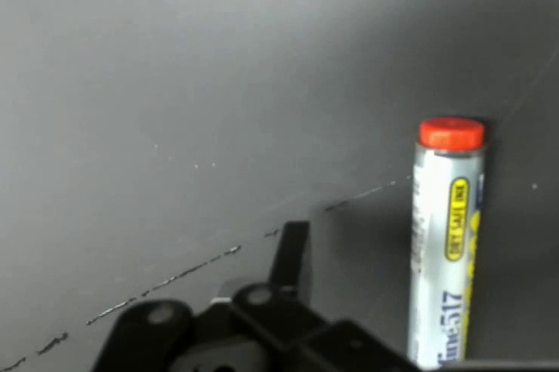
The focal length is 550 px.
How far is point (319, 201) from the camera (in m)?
0.174
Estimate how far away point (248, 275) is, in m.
0.188
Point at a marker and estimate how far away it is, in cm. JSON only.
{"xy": [449, 158], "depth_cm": 14.4}
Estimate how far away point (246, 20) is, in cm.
16.0
